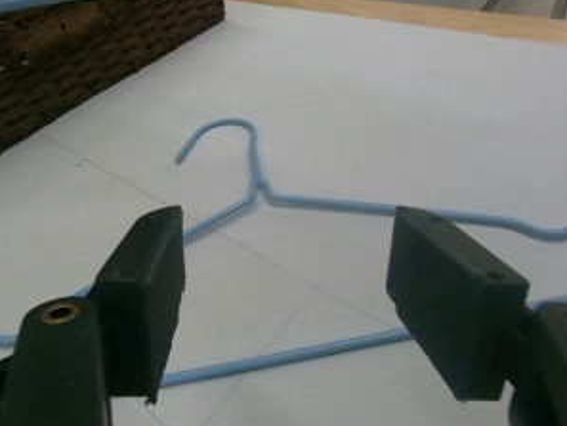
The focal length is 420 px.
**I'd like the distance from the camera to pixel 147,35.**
About 392 mm.

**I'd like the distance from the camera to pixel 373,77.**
About 345 mm.

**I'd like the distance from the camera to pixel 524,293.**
About 72 mm.

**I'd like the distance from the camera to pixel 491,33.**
About 420 mm.

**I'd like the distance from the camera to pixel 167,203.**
About 262 mm.

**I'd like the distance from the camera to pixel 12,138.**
About 321 mm.

